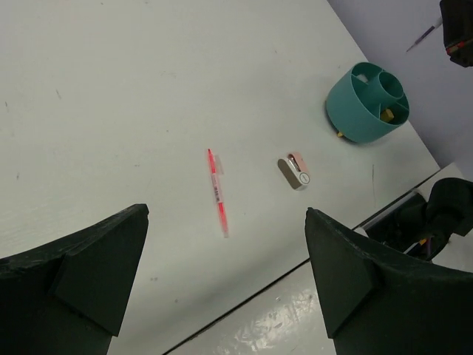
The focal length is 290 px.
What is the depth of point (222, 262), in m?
0.412
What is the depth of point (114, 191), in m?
0.392
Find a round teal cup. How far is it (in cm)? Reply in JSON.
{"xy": [368, 90], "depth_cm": 54.3}
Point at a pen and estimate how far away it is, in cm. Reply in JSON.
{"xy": [217, 191], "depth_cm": 44.7}
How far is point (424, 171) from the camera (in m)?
0.674
